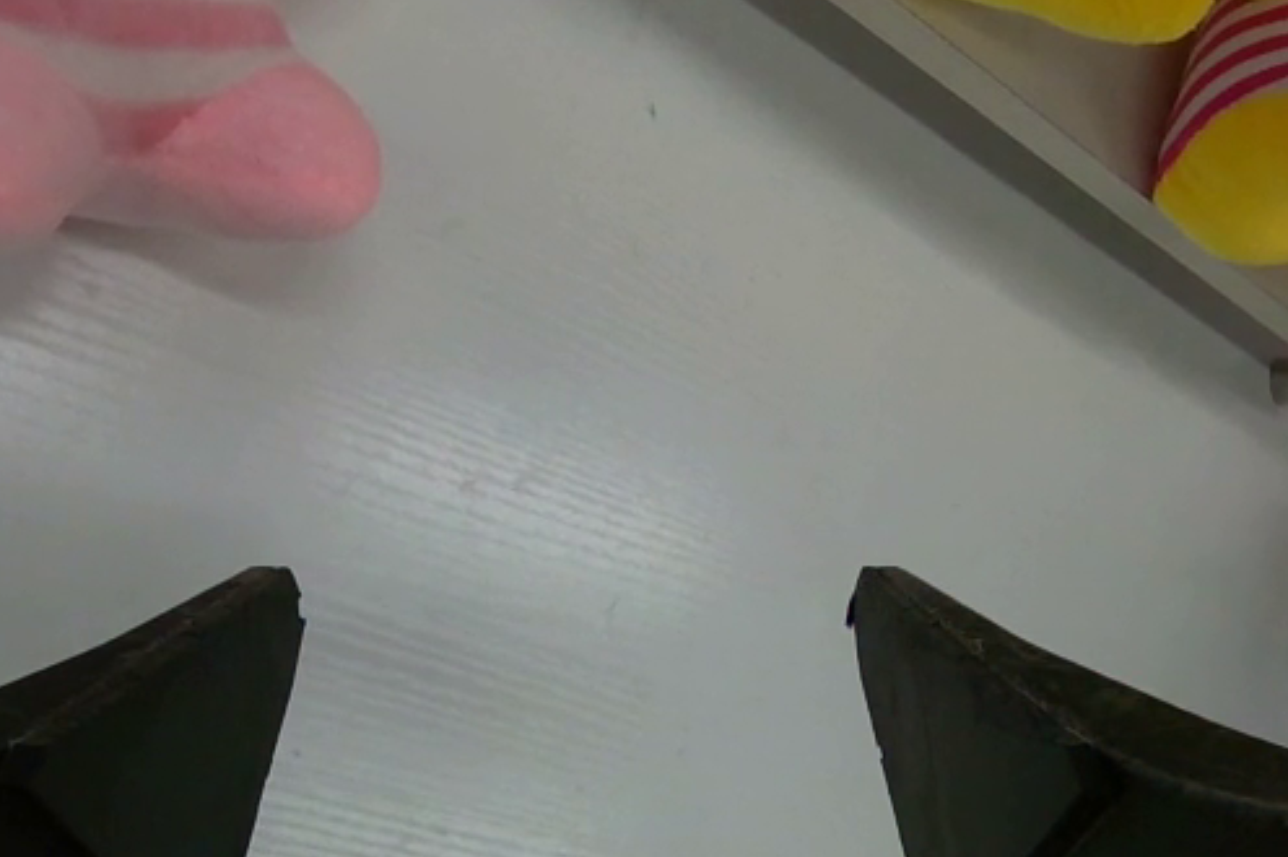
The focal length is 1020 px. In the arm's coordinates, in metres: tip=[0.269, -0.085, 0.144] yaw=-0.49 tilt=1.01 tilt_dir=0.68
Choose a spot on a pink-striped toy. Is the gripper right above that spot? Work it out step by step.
Pink-striped toy: at (66, 22)
Spot straight below the gripper: (320, 546)
Gap right in the picture ≈ -0.062 m
Gap up in the picture ≈ 0.096 m
Picture right, in the arm's axes = (cos(yaw), sin(yaw)) = (cos(-0.49), sin(-0.49)) = (0.882, -0.471)
Picture up, in the arm's axes = (-sin(yaw), cos(yaw)) = (0.471, 0.882)
Move = gap right * picture right + gap up * picture up = -0.062 * (0.882, -0.471) + 0.096 * (0.471, 0.882) = (-0.009, 0.114) m
Target = tip + move = (0.269, -0.085) + (-0.009, 0.114) = (0.260, 0.029) m
Distance to move = sqrt((-0.009)^2 + 0.114^2) = 0.114 m
Lined up (within 0.02 m)? 0.114 >= 0.02, so no
